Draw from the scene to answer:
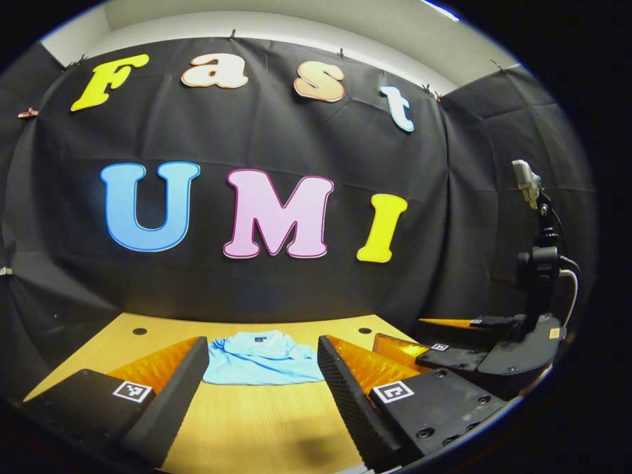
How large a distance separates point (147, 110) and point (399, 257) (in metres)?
1.17

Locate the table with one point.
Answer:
(265, 423)

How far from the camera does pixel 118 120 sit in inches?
16.77

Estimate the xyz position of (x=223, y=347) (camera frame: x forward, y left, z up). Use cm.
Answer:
(58.0, 26.7, -39.2)

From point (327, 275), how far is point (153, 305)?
0.67m

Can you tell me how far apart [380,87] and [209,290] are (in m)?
1.23

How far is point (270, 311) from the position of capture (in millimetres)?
790

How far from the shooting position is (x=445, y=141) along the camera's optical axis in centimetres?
100.8

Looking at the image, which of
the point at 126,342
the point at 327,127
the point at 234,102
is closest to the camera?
the point at 126,342

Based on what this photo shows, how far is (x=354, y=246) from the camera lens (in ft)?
2.78

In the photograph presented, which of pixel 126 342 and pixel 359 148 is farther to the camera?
pixel 359 148

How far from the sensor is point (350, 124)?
768 mm

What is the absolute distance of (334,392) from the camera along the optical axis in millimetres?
94

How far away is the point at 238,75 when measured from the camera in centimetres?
57.4

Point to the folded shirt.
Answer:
(261, 358)

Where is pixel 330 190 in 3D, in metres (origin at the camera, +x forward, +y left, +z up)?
(0.767, -0.054, 0.179)

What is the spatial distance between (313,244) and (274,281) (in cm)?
19.9

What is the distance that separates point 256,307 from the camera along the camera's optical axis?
30.01 inches

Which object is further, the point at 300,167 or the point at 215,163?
the point at 300,167
